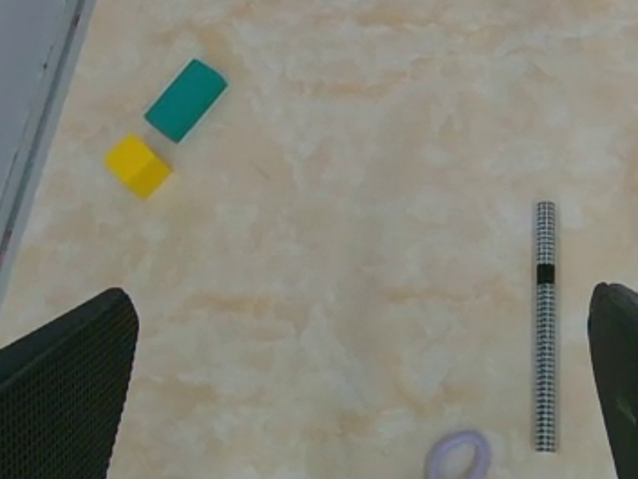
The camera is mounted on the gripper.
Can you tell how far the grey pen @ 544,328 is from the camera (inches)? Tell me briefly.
Close to 15.7 inches.
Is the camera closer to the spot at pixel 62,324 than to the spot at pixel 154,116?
yes
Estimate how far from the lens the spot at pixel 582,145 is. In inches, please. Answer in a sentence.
Its depth is about 16.8 inches.
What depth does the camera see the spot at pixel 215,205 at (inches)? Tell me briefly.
18.6 inches or so.
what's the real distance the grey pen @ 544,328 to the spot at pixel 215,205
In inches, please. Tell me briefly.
~8.0 inches
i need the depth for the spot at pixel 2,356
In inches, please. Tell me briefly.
Maybe 4.3 inches.
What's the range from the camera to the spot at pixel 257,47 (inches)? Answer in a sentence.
It's 19.7 inches away.
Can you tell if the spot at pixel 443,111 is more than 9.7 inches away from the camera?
yes
